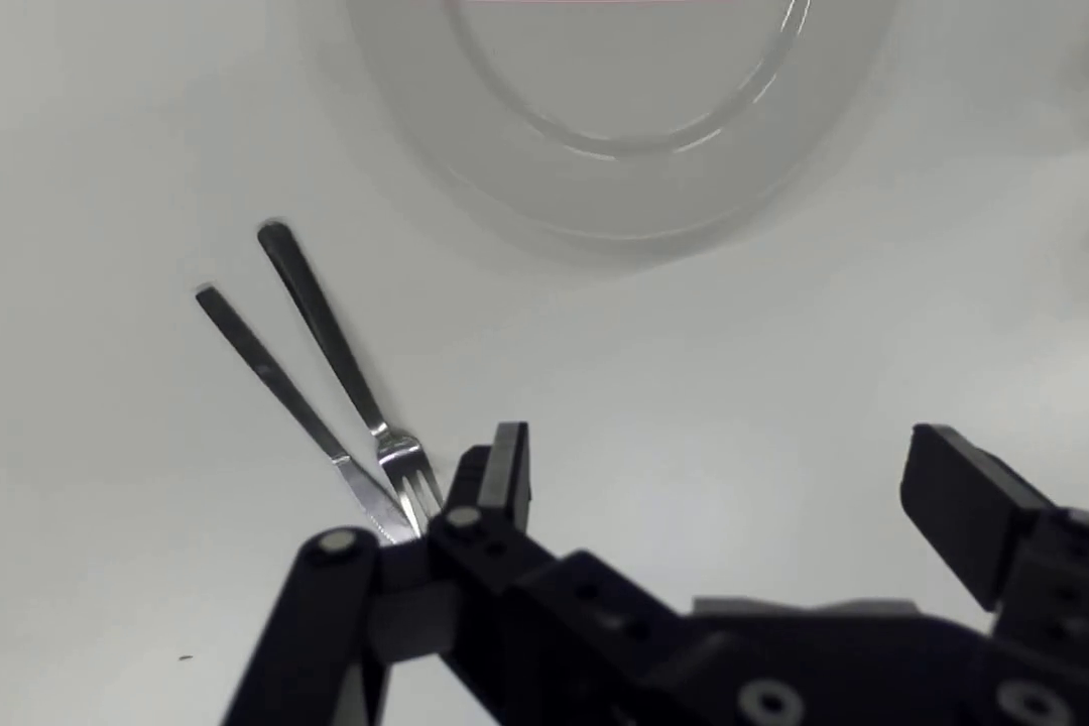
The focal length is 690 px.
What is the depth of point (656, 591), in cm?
46.9
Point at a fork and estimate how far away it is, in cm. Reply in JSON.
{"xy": [401, 455], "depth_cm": 39.0}
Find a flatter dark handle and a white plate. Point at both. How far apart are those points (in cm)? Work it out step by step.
Flatter dark handle: at (276, 238), depth ≈ 33.3 cm
White plate: at (625, 117), depth ≈ 34.0 cm
Gap in the image plane ≈ 17.9 cm
Depth gap = 34.0 - 33.3 = 0.7 cm
Straight-line distance = √(gap in the image plane² + depth gap²) = √(17.9² + 0.7²) = 17.9 cm
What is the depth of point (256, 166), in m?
0.320
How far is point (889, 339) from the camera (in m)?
0.431
